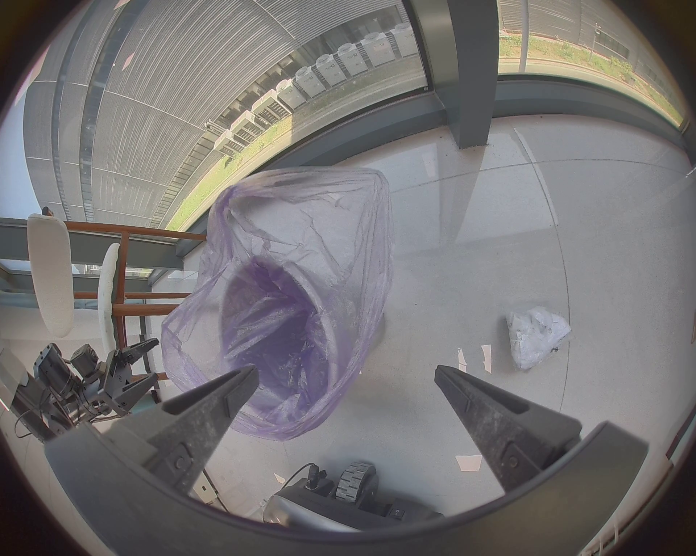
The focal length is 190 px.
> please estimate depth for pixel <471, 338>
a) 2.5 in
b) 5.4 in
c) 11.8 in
c)
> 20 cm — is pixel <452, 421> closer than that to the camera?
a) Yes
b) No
b)
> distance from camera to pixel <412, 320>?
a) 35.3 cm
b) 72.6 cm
a)
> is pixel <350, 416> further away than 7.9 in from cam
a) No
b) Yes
b)
